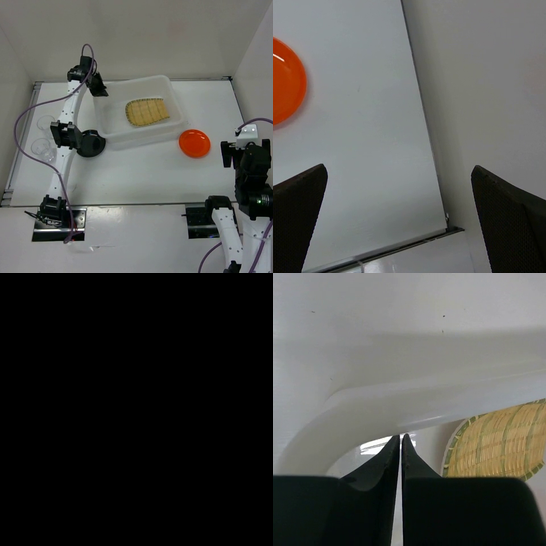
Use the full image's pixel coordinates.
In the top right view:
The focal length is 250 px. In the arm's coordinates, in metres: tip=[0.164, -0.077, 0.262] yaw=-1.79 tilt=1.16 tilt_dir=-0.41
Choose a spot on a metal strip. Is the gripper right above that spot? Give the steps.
Metal strip: pixel (390, 253)
Going straight down, the gripper lands at: (338, 189)
Gap right in the picture ≈ 0.085 m
Gap up in the picture ≈ -0.098 m
Picture right, in the arm's axes = (cos(yaw), sin(yaw)) = (cos(-1.79), sin(-1.79)) = (-0.217, -0.976)
Picture up, in the arm's axes = (-sin(yaw), cos(yaw)) = (0.976, -0.217)
Move = gap right × picture right + gap up × picture up = 0.085 × (-0.217, -0.976) + (-0.098) × (0.976, -0.217) = (-0.114, -0.062) m
Goal = tip + move = (0.164, -0.077) + (-0.114, -0.062) = (0.050, -0.139) m
Length of the move = √((-0.114)² + (-0.062)²) = 0.130 m
Lined up (within 0.02 m)? 0.130 ≥ 0.02, so no
